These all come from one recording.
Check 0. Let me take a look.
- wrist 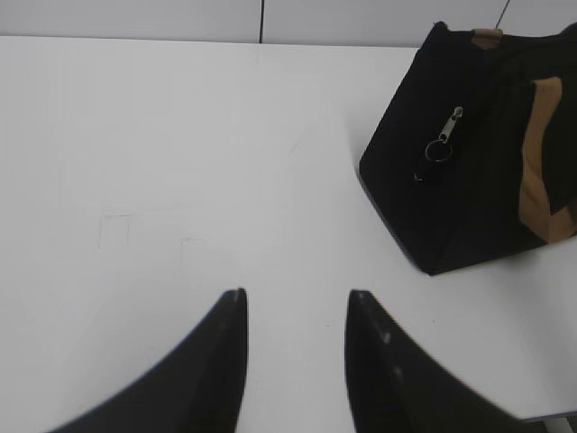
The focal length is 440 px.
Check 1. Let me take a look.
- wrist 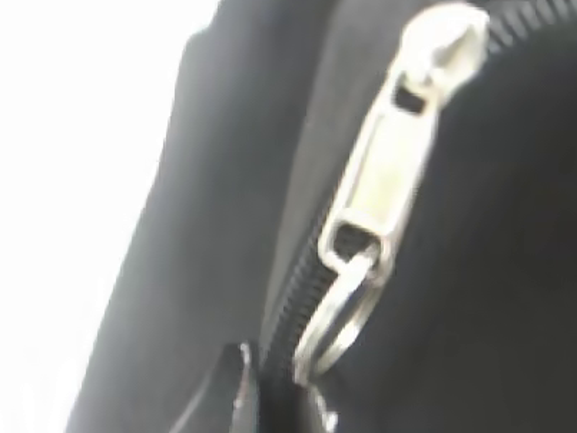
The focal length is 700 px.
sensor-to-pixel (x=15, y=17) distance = 0.298 metres.
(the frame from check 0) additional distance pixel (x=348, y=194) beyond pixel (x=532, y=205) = 0.101 metres.
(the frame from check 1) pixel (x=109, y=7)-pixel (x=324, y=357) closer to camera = Pixel (x=324, y=357).
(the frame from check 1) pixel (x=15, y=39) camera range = 0.288 metres.
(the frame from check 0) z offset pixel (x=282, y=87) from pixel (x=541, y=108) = 0.282 metres.
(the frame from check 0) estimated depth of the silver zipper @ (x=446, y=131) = 0.377 metres.
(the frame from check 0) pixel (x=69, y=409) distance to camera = 0.316 metres.
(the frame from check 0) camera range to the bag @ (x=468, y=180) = 0.363 metres.
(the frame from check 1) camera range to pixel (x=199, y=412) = 0.094 metres.
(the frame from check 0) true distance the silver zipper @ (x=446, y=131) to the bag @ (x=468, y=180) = 0.047 metres.
